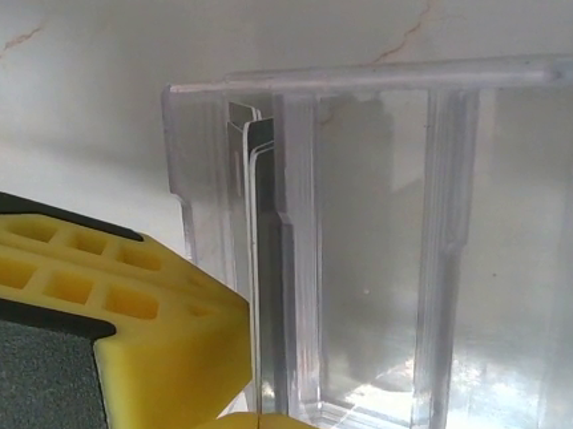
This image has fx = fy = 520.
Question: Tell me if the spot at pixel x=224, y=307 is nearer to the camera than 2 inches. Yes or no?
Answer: No

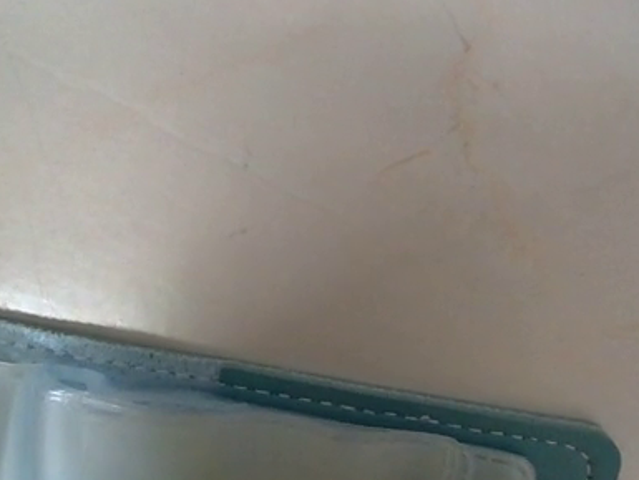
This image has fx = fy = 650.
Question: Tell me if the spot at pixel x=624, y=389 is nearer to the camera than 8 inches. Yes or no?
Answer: Yes

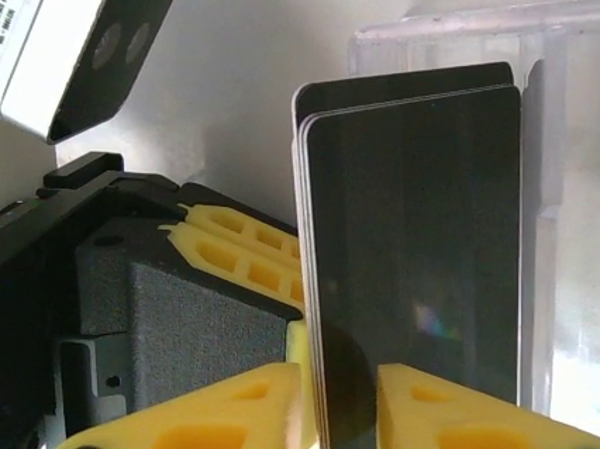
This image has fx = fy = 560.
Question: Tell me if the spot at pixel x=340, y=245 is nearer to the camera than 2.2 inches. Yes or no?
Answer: No

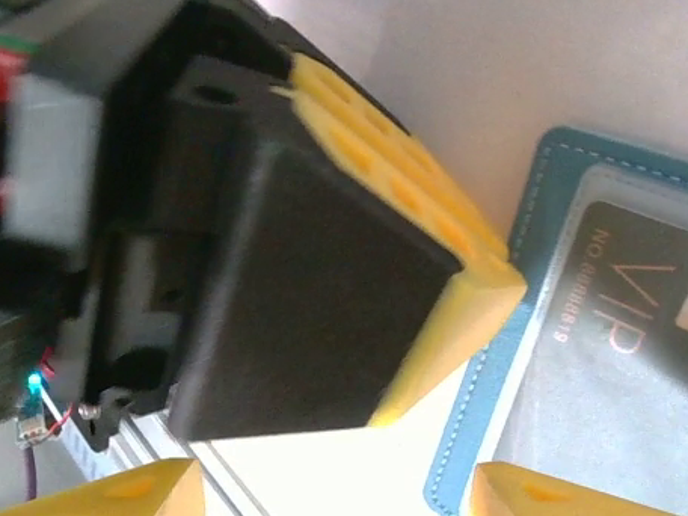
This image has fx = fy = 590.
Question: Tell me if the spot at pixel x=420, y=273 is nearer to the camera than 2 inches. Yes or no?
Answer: No

